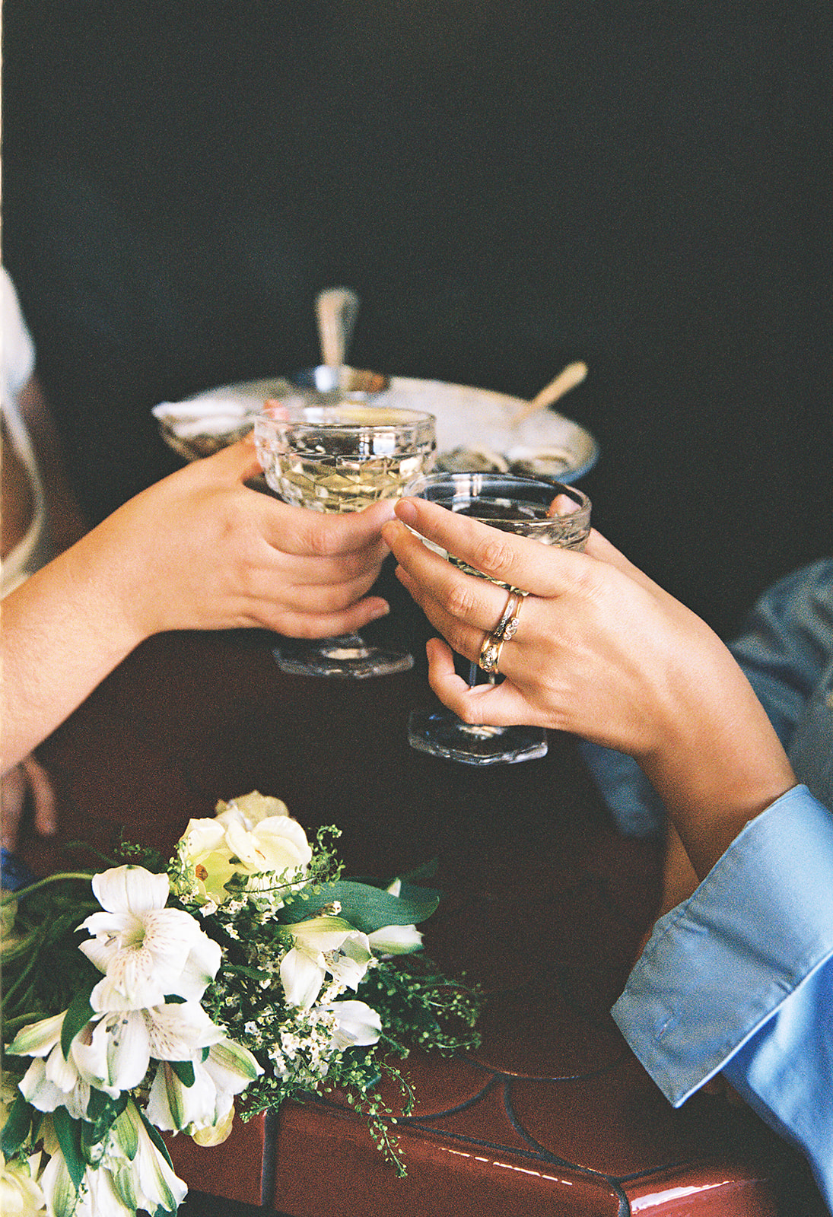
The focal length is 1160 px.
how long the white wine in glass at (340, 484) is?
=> 4.5 inches
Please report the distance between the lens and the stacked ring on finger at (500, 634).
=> 17.1 inches
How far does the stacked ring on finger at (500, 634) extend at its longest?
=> 1.3 inches
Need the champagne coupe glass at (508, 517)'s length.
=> 4.5 inches
